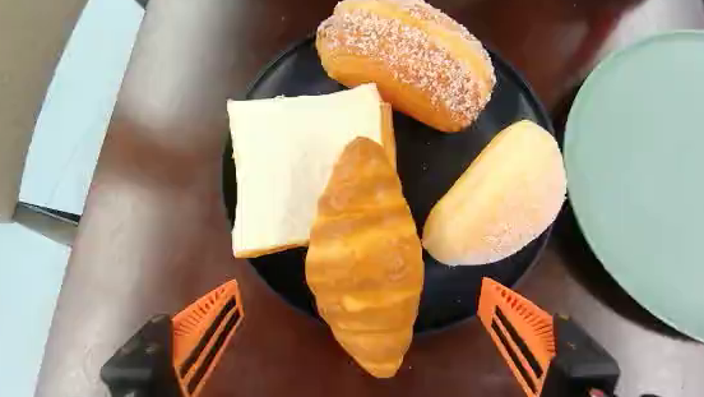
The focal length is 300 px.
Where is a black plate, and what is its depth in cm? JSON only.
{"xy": [526, 104], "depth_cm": 24.6}
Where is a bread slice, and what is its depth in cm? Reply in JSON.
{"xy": [278, 169], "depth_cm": 20.9}
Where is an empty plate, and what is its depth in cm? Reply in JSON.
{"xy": [674, 189], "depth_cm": 23.4}
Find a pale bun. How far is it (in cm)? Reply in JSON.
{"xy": [501, 194], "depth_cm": 18.6}
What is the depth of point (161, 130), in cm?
26.1
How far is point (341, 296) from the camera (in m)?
0.163
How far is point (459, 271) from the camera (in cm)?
22.4
